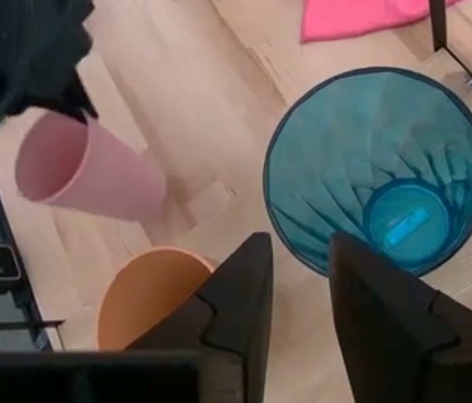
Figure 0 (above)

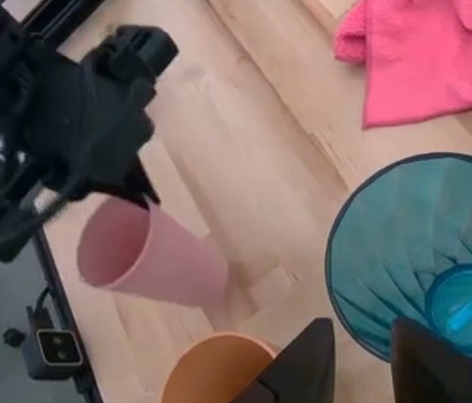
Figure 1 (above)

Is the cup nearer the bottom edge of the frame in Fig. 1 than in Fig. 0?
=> Yes
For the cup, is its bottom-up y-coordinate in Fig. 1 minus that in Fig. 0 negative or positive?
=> Negative
